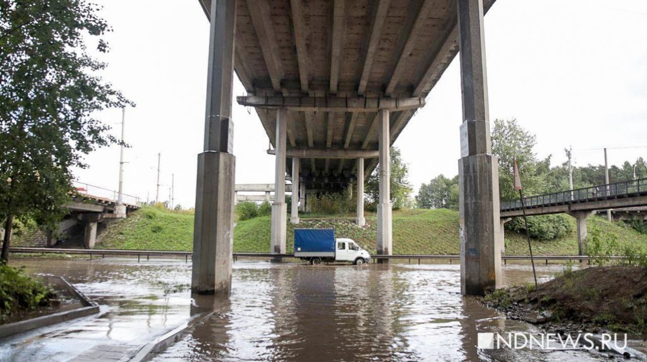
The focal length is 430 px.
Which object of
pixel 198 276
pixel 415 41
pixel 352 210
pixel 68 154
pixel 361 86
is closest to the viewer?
pixel 68 154

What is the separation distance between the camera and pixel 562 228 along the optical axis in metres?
49.4

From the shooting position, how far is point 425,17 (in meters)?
22.9

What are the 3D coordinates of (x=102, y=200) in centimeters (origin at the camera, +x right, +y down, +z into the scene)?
(-2095, 188, 4034)

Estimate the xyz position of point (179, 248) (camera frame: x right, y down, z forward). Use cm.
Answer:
(-1455, 681, 4316)

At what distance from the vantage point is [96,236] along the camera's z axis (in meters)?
43.5

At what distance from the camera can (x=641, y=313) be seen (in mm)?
7281

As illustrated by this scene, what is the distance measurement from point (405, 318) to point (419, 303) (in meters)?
2.74

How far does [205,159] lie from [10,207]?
6.05 m

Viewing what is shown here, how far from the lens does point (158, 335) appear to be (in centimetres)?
711

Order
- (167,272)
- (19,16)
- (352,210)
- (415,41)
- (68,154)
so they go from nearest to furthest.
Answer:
(19,16), (68,154), (167,272), (415,41), (352,210)

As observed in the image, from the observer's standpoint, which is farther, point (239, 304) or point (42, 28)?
point (239, 304)

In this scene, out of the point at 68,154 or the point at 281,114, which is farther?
the point at 281,114

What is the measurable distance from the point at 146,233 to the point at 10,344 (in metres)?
41.2

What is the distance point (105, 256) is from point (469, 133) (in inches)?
1332

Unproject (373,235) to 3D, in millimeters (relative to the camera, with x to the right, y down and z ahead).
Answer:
(5045, 5559, 43375)

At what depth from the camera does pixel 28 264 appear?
84.0ft

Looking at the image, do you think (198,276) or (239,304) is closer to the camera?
(239,304)

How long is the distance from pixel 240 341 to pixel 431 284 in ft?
38.3

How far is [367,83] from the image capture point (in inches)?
1367

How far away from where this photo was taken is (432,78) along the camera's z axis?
106ft

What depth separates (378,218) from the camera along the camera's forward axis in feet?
114

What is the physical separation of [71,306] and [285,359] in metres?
6.85
